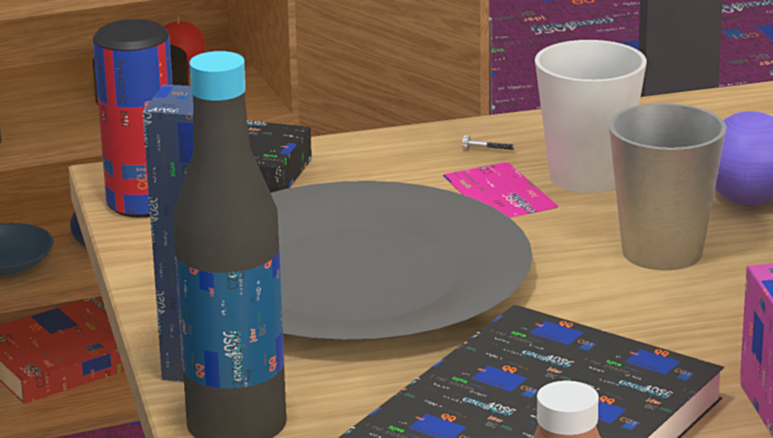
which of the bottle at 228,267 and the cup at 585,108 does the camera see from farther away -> the cup
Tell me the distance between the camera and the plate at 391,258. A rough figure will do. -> 1.5 m
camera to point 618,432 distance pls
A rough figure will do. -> 1.3 m
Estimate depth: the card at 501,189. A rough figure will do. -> 1.6 m
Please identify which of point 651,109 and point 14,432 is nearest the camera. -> point 651,109
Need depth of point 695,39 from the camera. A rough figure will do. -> 3.1 m
